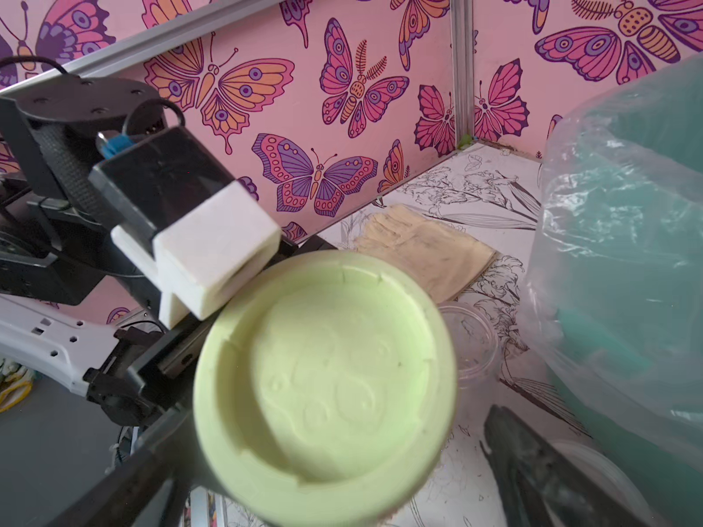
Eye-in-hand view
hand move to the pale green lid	0.5 cm left, then 2.2 cm up, then 0.2 cm back
